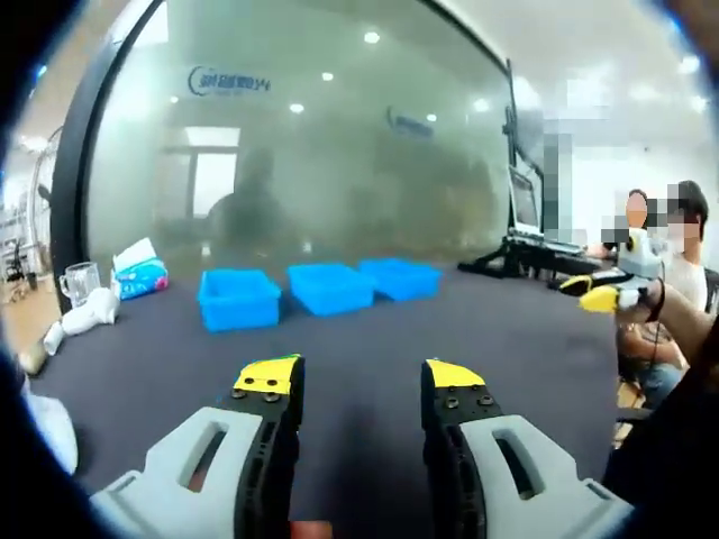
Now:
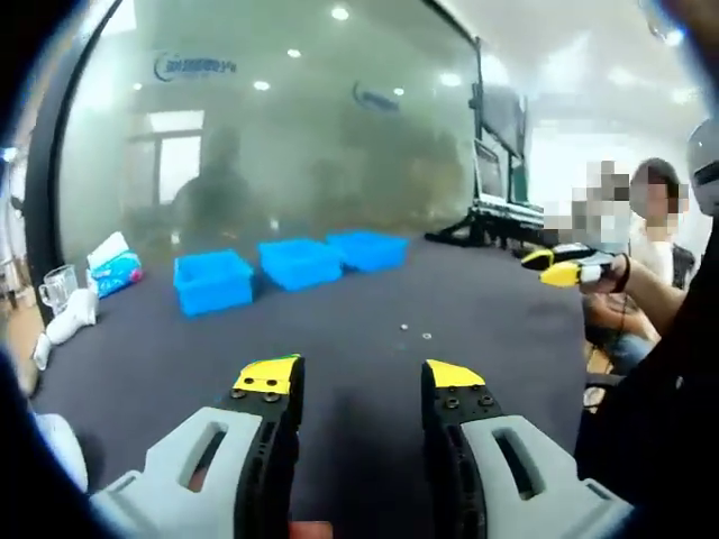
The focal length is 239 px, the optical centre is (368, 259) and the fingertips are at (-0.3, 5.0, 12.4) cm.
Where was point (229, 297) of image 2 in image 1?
[255, 316]
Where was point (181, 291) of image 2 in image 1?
[204, 306]
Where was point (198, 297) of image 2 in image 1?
[222, 313]
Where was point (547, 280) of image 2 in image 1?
[585, 305]
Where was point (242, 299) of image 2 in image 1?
[268, 320]
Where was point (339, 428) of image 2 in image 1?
[348, 440]
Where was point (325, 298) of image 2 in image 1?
[354, 325]
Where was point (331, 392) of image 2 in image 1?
[344, 408]
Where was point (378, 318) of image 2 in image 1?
[406, 348]
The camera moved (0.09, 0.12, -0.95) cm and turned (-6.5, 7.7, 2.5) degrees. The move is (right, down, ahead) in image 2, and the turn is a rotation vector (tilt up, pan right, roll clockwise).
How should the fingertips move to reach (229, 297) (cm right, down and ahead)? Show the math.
In image 1: (255, 316)
Lens distortion: too large to triangulate
Estimated depth ≈ 29.7 cm
Right of the camera ≈ -19.7 cm
Down from the camera ≈ 5.3 cm
From the fingertips = (right, down, depth) - fingertips = (-19.7, 5.3, 29.7) - (-0.3, 5.0, 12.4) = (-19.4, 0.3, 17.3) cm
If I closed now, would that point be between the fingertips? no
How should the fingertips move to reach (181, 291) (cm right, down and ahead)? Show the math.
In image 1: (204, 306)
Lens distortion: too large to triangulate
Estimated depth ≈ 24.1 cm
Right of the camera ≈ -24.5 cm
Down from the camera ≈ 4.1 cm
From the fingertips = (right, down, depth) - fingertips = (-24.5, 4.1, 24.1) - (-0.3, 5.0, 12.4) = (-24.2, -0.9, 11.7) cm
If I closed now, would that point be between the fingertips? no
